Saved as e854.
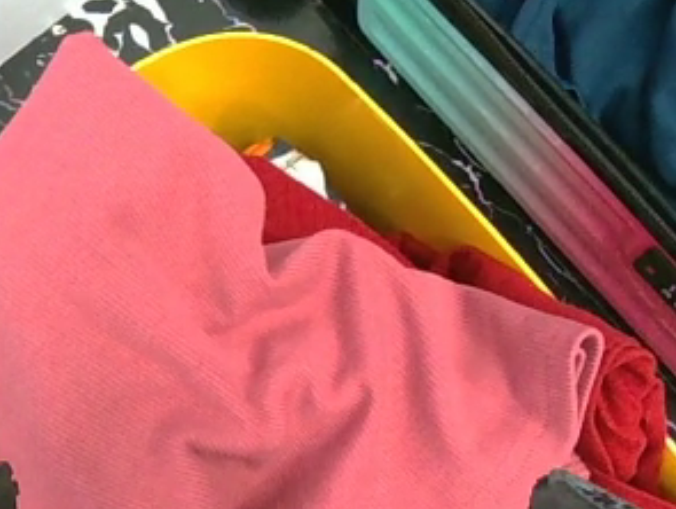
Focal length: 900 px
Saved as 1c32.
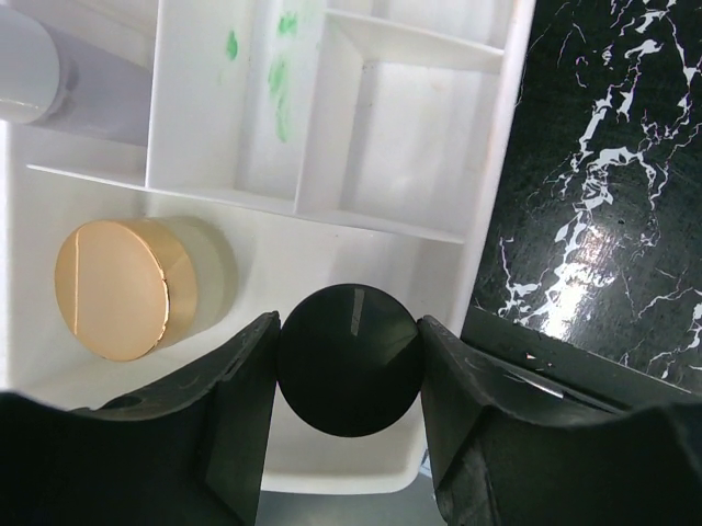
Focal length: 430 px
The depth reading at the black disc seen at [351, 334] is 13 cm.
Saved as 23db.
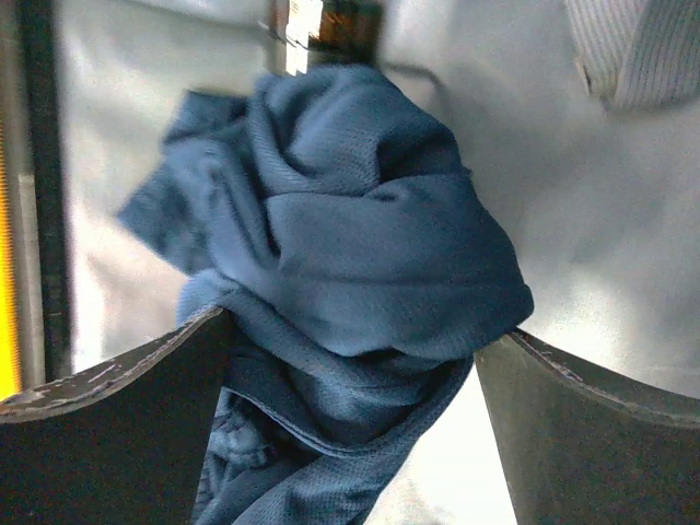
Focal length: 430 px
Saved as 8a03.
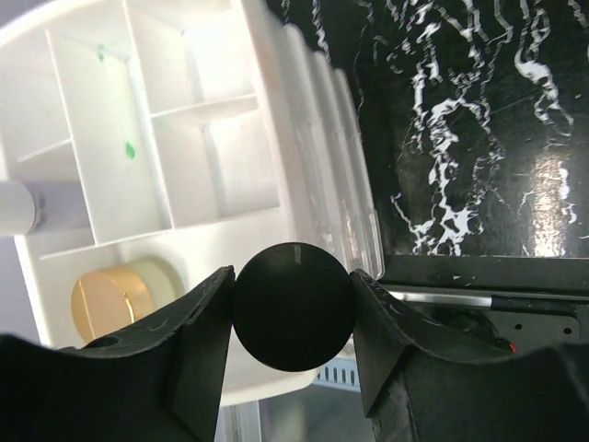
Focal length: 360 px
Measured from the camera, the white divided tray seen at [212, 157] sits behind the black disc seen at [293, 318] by 10 cm.
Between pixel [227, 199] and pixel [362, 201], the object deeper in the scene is pixel [362, 201].
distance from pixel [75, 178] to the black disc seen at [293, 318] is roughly 21 cm
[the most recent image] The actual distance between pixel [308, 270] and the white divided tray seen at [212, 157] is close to 13 cm.
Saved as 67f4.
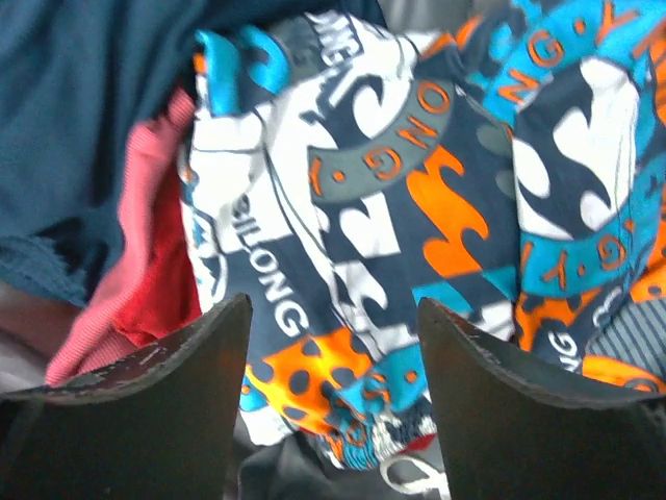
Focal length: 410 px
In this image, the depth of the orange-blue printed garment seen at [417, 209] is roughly 22 cm.
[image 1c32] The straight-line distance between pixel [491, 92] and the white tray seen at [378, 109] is 4 cm.
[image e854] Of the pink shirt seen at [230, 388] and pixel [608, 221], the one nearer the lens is the pink shirt seen at [230, 388].
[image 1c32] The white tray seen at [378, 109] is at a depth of 17 cm.
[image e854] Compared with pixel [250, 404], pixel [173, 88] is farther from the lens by 9 cm.
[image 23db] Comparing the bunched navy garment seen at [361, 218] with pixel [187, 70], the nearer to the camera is the bunched navy garment seen at [361, 218].
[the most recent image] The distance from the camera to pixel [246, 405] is 22 cm.
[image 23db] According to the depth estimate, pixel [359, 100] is 12 cm from the camera.
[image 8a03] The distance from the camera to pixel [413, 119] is 37 cm.
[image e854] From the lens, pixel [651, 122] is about 33 cm away.
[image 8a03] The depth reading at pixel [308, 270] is 13 cm.
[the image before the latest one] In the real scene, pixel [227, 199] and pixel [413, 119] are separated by 24 cm, point to point.
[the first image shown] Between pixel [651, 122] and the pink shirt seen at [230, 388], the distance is 18 cm.
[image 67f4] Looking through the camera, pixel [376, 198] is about 22 cm away.
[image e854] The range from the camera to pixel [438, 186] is 32 cm.
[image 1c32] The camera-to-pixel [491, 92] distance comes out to 15 cm.
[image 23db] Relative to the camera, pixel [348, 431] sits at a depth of 12 cm.
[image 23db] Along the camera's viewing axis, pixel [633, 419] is 6 cm out.
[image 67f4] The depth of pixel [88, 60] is 17 cm.
